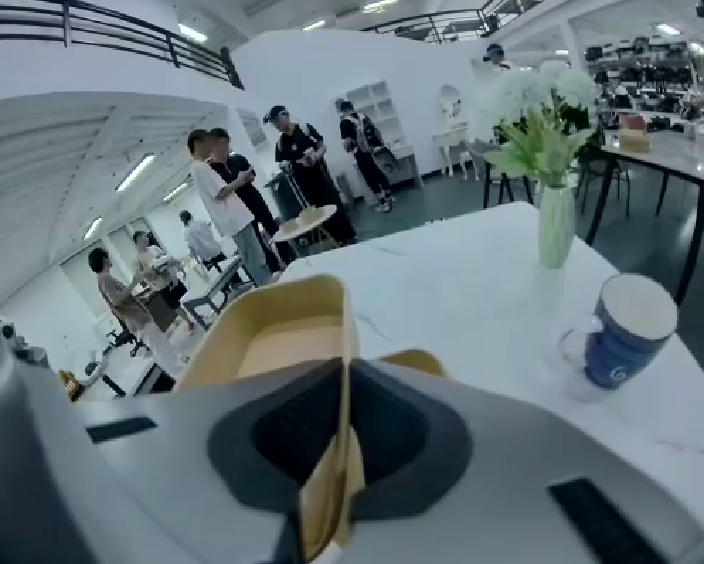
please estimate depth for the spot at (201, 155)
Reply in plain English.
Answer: The distance from the camera to the spot at (201, 155) is 1.39 meters.
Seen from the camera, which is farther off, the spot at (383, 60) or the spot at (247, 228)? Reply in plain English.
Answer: Of the spot at (383, 60) and the spot at (247, 228), the one farther from the camera is the spot at (383, 60).
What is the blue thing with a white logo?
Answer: It is a cup.
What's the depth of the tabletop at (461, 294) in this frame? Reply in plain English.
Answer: The image puts the tabletop at (461, 294) at a depth of 0.31 meters.
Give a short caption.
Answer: Gripper over a white table in a busy workspace
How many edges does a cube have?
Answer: 12 edges
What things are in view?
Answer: A white table with a flower vase, a blue cup and a yellow tray, with people, other tables, chairs and shelves behind.
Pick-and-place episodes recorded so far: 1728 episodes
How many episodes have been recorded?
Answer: 1728 episodes
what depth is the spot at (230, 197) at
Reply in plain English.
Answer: The camera is separated from the spot at (230, 197) by 1.54 meters.
